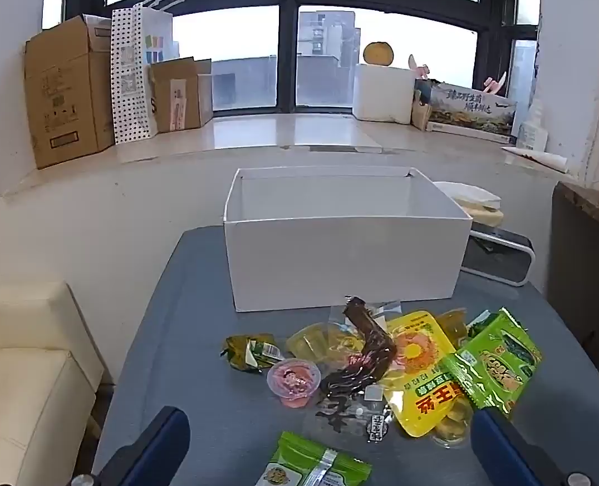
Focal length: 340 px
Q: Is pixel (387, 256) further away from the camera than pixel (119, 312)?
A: no
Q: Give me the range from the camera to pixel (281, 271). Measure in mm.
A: That's 382 mm.
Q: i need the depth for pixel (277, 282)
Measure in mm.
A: I'd estimate 388 mm.
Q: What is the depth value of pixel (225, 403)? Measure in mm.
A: Pixel (225, 403) sits about 287 mm away.
